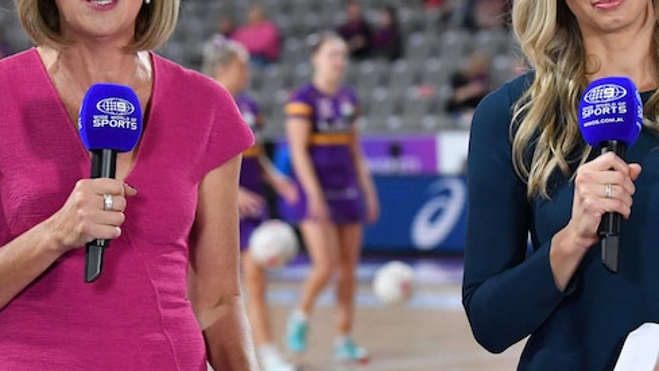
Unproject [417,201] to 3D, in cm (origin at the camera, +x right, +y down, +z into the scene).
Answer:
(91, 17, 1741)

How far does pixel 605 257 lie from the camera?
272 cm

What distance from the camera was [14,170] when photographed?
2.88 m

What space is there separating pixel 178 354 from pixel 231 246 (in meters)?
0.31

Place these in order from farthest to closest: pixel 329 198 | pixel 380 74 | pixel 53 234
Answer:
pixel 380 74 > pixel 329 198 > pixel 53 234

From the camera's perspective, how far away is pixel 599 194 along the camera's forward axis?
2.67 meters

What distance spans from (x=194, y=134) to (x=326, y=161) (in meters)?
7.73

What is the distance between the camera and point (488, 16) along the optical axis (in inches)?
770

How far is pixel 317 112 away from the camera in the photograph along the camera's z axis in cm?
1072

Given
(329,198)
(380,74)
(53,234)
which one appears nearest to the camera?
(53,234)

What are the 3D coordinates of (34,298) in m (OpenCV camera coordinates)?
(-0.50, 0.19, 2.84)

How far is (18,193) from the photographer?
2868 mm

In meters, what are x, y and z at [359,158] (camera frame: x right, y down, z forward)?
(0.19, -0.17, 10.90)

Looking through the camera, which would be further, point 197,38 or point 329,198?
point 197,38

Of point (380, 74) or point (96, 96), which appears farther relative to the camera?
point (380, 74)

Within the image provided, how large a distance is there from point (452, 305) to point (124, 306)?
10501 millimetres

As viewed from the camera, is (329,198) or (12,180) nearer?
(12,180)

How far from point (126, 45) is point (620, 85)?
0.90m

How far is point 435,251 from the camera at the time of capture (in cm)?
1749

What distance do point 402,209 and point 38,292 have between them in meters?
14.7

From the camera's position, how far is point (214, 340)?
10.3ft

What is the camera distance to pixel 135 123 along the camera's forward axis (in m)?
2.79

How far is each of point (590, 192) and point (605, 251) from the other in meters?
0.11
